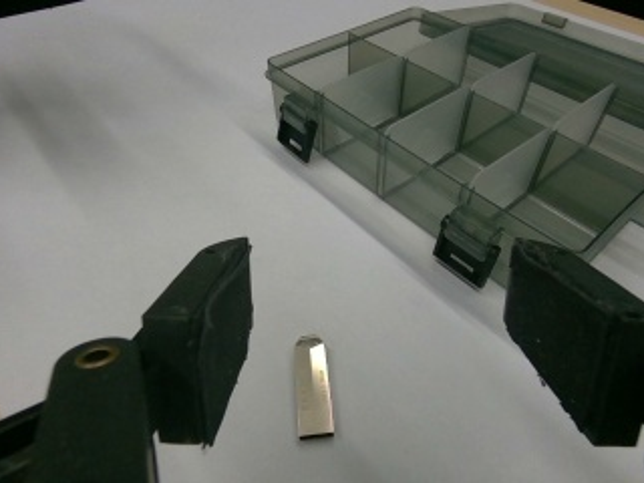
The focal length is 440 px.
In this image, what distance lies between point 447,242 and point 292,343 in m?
0.08

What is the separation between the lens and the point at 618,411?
0.07 meters

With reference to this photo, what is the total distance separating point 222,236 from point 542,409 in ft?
0.51

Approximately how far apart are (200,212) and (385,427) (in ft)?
0.46

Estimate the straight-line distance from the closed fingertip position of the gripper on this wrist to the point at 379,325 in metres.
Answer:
0.07

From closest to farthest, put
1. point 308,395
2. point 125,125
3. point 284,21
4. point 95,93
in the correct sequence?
point 308,395 → point 125,125 → point 95,93 → point 284,21

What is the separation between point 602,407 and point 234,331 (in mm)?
66

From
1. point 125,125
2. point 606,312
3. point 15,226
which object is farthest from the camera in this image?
point 125,125

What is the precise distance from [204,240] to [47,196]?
98mm

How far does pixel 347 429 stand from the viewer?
0.15 meters

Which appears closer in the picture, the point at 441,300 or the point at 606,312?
the point at 606,312

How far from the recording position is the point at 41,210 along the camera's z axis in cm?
23.4

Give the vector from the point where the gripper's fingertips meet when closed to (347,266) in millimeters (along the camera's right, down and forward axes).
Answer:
(-2, 5, 90)

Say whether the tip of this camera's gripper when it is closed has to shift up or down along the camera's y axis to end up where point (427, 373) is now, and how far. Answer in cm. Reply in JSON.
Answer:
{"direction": "down", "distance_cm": 4.4}

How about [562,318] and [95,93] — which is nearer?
[562,318]

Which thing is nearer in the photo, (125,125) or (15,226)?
(15,226)

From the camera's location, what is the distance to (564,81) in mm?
247

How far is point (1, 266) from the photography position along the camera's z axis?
0.21m

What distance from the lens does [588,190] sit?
200 mm

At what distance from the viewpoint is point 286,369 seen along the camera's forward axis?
0.555 feet

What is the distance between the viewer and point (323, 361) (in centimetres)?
16.7

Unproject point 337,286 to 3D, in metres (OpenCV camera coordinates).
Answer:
(0.007, 0.020, 0.194)

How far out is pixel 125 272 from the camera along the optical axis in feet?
0.67

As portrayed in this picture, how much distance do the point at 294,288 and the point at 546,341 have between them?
123 mm

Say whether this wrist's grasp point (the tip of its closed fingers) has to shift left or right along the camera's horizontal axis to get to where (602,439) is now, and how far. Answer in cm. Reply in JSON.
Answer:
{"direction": "right", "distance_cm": 3.4}

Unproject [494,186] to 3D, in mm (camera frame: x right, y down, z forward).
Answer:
(77, -25, 192)

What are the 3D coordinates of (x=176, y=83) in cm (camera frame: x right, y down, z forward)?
(-10.5, -11.4, 32.0)
